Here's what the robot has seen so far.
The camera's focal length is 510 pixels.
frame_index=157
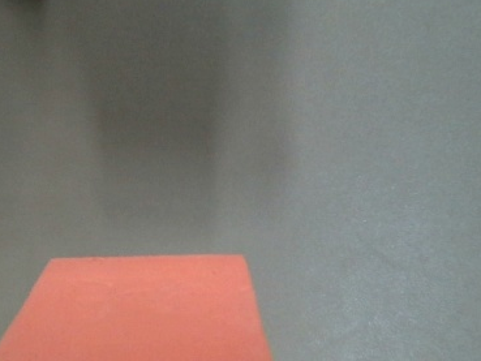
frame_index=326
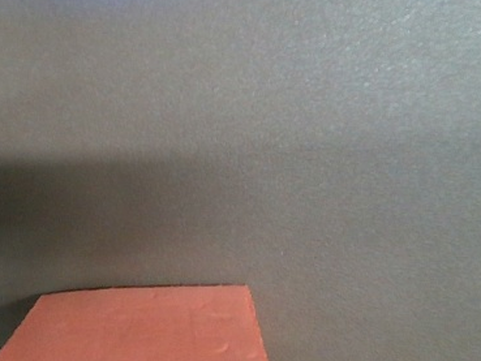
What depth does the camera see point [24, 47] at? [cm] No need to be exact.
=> 14 centimeters.
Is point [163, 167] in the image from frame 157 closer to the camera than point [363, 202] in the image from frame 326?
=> No.
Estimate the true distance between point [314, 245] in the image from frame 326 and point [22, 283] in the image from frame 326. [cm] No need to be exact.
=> 9 centimeters.
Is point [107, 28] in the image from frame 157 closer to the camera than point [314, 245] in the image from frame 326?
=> No.
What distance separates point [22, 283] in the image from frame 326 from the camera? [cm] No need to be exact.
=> 15 centimeters.
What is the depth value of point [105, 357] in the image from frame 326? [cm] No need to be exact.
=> 11 centimeters.
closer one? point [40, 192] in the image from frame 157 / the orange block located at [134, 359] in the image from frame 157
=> The orange block located at [134, 359] in the image from frame 157.
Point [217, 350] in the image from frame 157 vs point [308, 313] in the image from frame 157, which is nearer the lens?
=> Point [217, 350] in the image from frame 157.
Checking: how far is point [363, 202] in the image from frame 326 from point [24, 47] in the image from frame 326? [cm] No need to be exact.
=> 11 centimeters.
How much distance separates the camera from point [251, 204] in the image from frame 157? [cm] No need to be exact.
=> 28 centimeters.
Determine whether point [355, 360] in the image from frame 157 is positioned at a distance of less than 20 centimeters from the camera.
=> No.
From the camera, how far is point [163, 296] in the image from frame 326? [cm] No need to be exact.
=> 14 centimeters.
